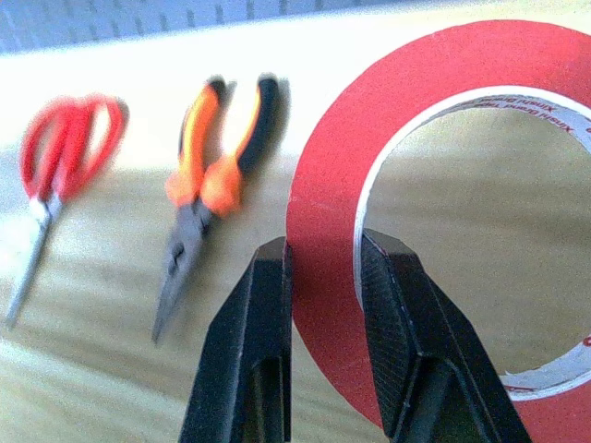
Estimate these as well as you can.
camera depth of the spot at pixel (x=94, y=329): 8 in
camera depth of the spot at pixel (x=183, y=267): 7 in
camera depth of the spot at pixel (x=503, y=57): 4 in
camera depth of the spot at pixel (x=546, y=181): 6 in
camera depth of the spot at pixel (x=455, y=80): 4 in
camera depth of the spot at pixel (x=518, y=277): 5 in
